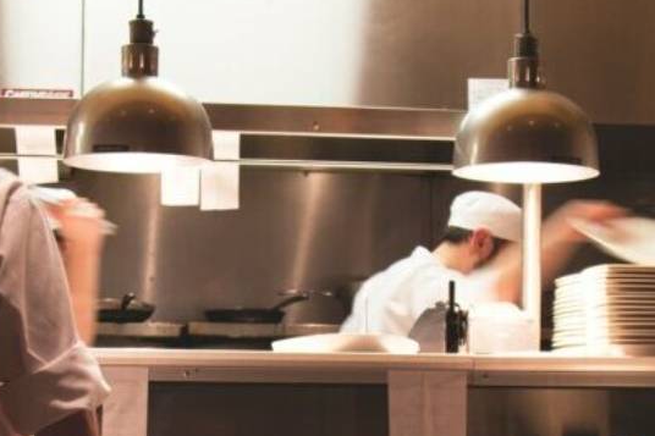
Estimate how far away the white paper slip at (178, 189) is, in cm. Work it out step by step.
Opposite edges: (159, 186), (200, 186)
Physical span ≈ 13.1 cm
Span in pixels = 200 - 159 = 41 px
Focal length ≈ 1540 px
Distance = focal length * physical span / span in pixels = 1540 * 13.1 / 41 = 492.0 cm
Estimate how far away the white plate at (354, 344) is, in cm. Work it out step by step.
Opposite edges: (271, 344), (419, 345)
Physical span ≈ 36.0 cm
Span in pixels = sqrt((419 - 271)^2 + (345 - 344)^2) = 148 px
Distance = focal length * physical span / span in pixels = 1540 * 36.0 / 148 = 374.6 cm
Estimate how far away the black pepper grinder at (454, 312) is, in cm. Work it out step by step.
Opposite edges: (454, 280), (454, 353)
Physical span ≈ 18.8 cm
Span in pixels = 353 - 280 = 73 px
Distance = focal length * physical span / span in pixels = 1540 * 18.8 / 73 = 396.6 cm
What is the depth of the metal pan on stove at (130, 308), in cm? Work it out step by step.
Opposite edges: (98, 309), (155, 307)
Physical span ≈ 19.3 cm
Span in pixels = sqrt((155 - 98)^2 + (309 - 307)^2) = 57 px
Distance = focal length * physical span / span in pixels = 1540 * 19.3 / 57 = 521.4 cm
